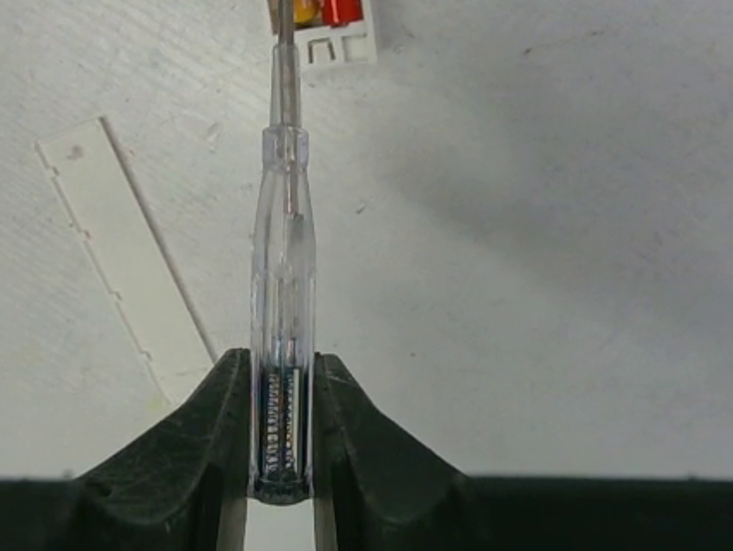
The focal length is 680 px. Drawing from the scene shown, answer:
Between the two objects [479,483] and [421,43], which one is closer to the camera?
[479,483]

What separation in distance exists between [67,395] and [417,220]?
167mm

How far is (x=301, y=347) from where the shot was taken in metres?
0.126

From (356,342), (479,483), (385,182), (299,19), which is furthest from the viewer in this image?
(356,342)

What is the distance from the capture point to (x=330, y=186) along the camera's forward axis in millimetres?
222

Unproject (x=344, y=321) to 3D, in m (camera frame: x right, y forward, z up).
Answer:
(-0.009, 0.245, -0.017)

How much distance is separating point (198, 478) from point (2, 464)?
0.908 ft

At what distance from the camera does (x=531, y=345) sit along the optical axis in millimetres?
242

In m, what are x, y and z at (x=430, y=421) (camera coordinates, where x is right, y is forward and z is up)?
(0.024, 0.262, -0.056)

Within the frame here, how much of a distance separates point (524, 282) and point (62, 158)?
0.162 metres

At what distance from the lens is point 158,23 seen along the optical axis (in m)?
0.202

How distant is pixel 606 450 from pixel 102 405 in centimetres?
20.1

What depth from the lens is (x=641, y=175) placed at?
21.2cm

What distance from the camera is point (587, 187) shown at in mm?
215

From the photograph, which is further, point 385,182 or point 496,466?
point 496,466

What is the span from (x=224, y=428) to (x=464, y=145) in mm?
141

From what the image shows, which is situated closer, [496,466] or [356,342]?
[356,342]

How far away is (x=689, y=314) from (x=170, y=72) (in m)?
0.185

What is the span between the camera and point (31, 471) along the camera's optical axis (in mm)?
298

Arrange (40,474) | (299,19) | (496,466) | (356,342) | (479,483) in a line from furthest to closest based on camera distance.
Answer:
(40,474) > (496,466) > (356,342) > (299,19) > (479,483)

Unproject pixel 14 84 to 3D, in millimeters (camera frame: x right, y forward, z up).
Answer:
(-118, 215, 64)

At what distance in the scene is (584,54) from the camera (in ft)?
0.646

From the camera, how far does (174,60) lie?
0.679 ft
